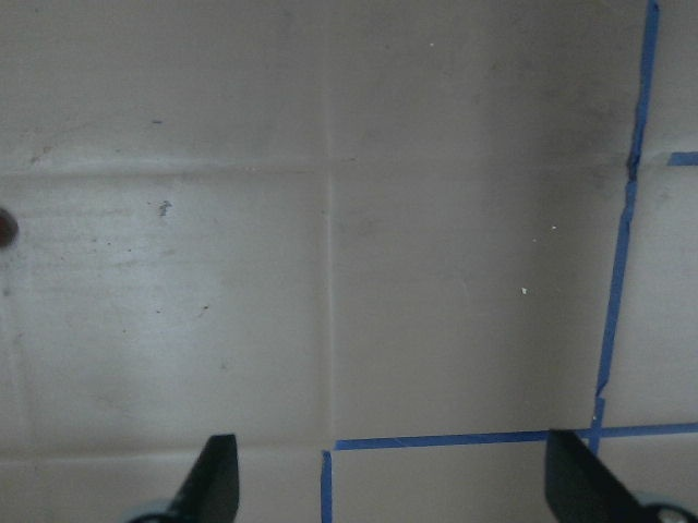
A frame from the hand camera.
Q: How far off is the spot at (476, 172) from whoever took this picture? In metres, please. A rough figure will do.
A: 0.38
Q: Tell me how far into the scene the spot at (98, 465) sits, measured from the camera. In metres, please. A rough figure will do.
A: 0.43
Q: Can you measure the spot at (182, 295) to the spot at (661, 227)? In metres, please. A rough figure will do.
A: 0.38
Q: Depth of the spot at (661, 227) from the viewer? In metres, please. A rough figure will do.
A: 0.40
